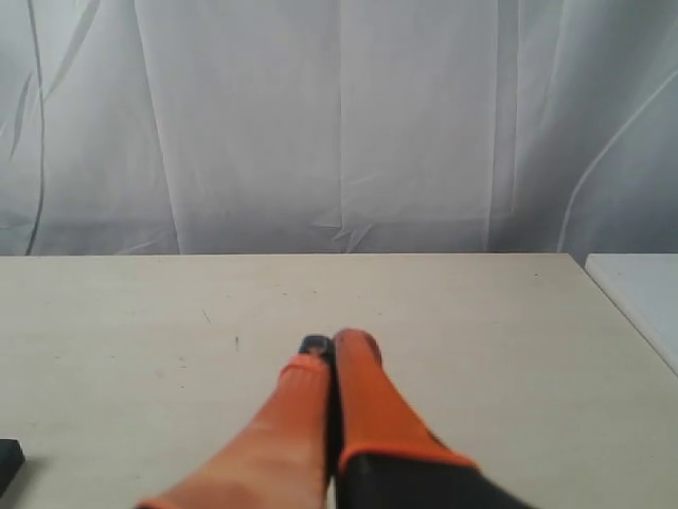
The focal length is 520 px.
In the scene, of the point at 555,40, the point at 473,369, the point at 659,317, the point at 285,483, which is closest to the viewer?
the point at 285,483

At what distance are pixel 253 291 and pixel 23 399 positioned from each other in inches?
10.05

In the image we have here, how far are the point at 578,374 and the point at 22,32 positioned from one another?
2.408 ft

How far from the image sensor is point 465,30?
2.134 feet

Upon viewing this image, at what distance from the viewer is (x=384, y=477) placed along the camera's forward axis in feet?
0.21

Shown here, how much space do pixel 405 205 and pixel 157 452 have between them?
471mm

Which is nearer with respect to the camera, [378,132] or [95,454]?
[95,454]

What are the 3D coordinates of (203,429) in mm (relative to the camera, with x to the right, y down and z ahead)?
(-115, 170, 452)

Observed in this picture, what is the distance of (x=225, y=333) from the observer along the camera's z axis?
565 millimetres

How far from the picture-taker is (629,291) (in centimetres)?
63.2

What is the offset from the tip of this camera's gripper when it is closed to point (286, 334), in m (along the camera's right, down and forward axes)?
(-0.055, 0.079, 0.446)

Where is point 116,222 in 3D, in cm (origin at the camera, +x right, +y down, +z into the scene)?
(-32.1, -1.5, 75.9)

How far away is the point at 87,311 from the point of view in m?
0.59

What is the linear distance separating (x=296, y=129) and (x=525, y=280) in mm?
360

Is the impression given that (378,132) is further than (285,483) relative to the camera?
Yes

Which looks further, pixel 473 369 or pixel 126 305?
pixel 126 305

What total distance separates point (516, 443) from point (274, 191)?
45.1 centimetres

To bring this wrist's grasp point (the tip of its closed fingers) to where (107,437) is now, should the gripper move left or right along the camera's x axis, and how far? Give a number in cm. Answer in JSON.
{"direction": "left", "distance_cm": 19.3}

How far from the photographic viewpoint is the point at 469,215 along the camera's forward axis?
2.564ft

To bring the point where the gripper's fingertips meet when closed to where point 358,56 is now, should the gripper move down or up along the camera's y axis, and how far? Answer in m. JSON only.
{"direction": "up", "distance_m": 0.253}

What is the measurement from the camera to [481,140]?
72.3 cm

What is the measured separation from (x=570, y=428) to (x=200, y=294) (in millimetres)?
417

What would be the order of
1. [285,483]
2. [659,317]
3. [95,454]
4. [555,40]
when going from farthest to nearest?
[555,40], [659,317], [95,454], [285,483]

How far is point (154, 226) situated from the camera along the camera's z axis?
2.510 ft

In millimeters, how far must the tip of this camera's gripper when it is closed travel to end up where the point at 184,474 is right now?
355

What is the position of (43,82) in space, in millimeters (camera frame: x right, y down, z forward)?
(-368, -188, 660)

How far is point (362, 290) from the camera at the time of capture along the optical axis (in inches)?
25.37
